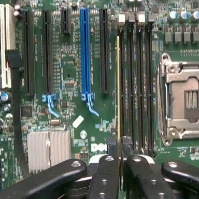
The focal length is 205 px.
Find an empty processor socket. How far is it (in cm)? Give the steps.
Location: (192, 100)
Opposite edges: (190, 62), (193, 138)
Size in the image = sqrt((193 - 190)**2 + (138 - 62)**2) = 76 px
Actual size ~ 8.3 cm
Depth = focal length * actual size / size in the image = 205 * 8.3 / 76 = 22.4 cm
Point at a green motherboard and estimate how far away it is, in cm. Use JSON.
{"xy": [71, 54], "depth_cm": 22.4}
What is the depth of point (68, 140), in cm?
21.5
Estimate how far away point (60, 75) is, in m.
0.224
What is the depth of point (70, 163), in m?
0.101
